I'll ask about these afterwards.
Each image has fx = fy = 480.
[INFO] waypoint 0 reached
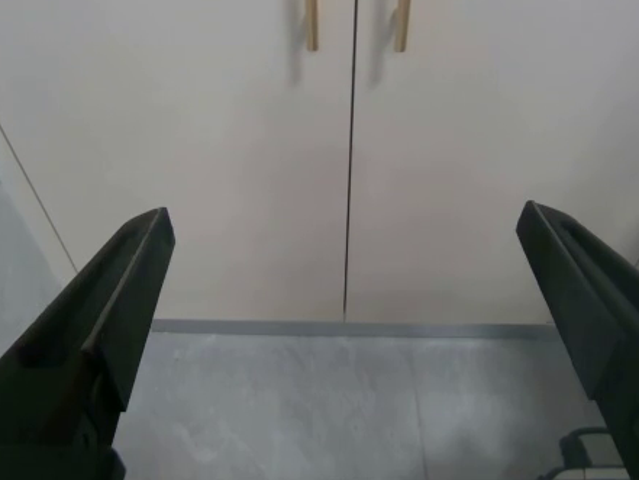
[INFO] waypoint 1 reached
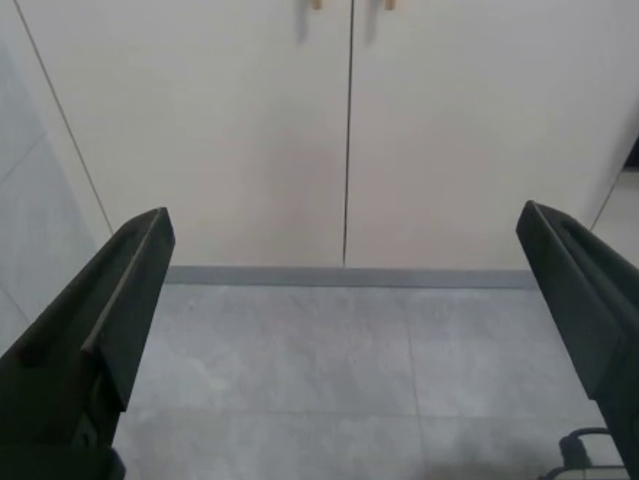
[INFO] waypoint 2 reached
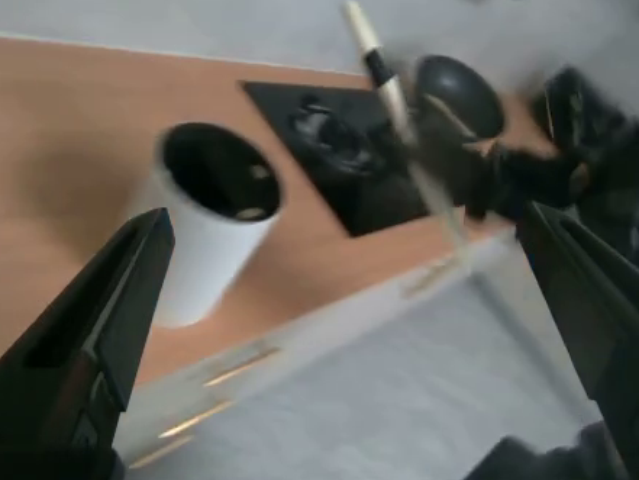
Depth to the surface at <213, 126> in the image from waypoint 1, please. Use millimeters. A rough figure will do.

636

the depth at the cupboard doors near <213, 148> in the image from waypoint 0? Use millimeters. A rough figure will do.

517

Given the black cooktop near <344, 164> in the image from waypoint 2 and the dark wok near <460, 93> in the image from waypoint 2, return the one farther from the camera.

dark wok

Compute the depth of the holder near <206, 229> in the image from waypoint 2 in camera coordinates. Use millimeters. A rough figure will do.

400

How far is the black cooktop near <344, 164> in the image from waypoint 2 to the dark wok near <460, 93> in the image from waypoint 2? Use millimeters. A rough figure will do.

418

